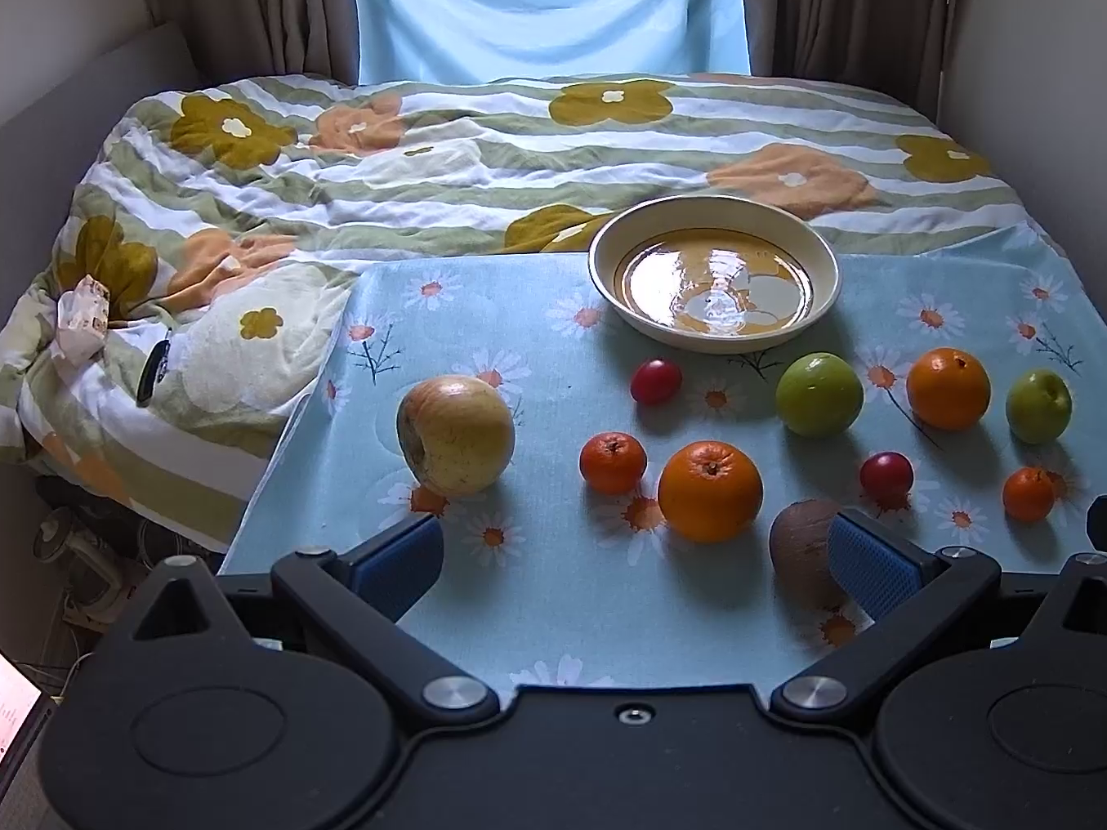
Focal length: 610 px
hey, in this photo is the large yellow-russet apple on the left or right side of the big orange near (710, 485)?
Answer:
left
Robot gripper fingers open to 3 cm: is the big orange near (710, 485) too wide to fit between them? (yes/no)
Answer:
yes
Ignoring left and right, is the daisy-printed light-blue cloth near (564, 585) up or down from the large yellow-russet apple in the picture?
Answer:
down
